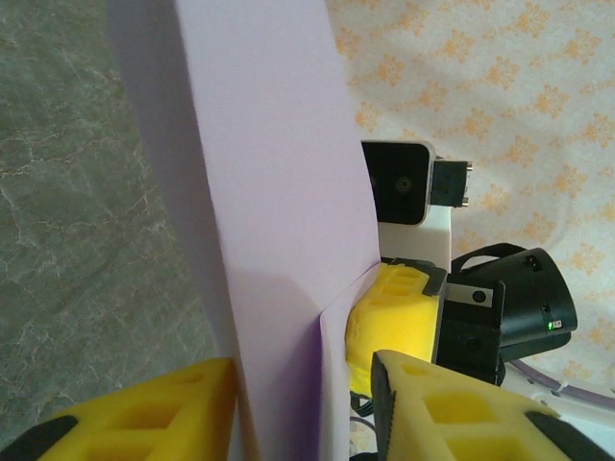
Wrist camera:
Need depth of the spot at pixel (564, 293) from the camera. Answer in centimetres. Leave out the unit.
22.5
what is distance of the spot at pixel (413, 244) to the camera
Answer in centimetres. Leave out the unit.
19.8
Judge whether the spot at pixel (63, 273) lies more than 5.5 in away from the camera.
Yes.
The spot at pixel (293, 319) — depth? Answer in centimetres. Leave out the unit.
9.1
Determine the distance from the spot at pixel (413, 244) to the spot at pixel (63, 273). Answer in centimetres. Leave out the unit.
23.3
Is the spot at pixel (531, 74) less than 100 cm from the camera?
Yes.
